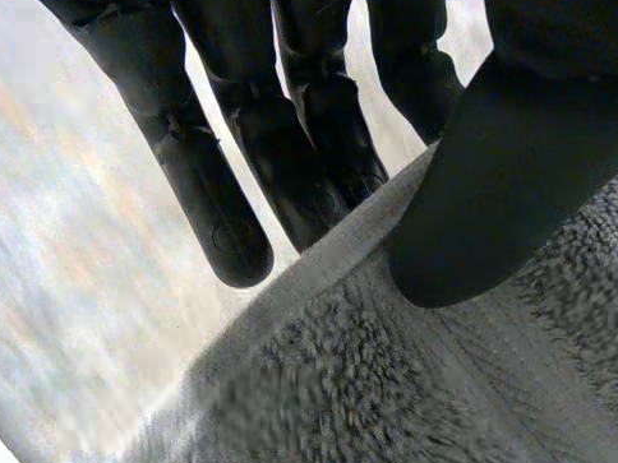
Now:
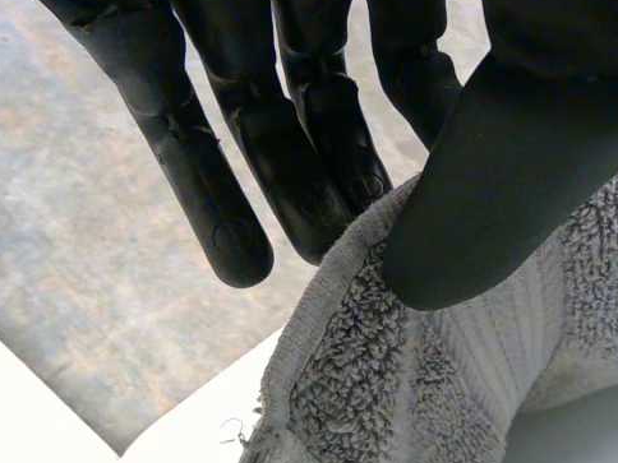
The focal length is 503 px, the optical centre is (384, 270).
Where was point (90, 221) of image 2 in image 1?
[146, 363]
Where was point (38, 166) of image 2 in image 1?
[100, 308]
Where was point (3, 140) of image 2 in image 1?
[69, 284]
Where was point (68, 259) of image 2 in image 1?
[121, 403]
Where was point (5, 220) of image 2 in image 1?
[64, 363]
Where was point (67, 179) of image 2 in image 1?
[127, 320]
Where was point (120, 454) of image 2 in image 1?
out of view
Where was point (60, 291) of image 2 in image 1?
[111, 437]
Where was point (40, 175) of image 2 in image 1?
[101, 317]
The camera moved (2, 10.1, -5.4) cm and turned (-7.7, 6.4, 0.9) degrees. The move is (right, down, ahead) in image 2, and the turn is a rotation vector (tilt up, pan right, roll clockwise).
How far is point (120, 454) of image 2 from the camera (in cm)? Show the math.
Same point in image 1: out of view, so can't triangulate
Estimated depth ≈ 67.2 cm
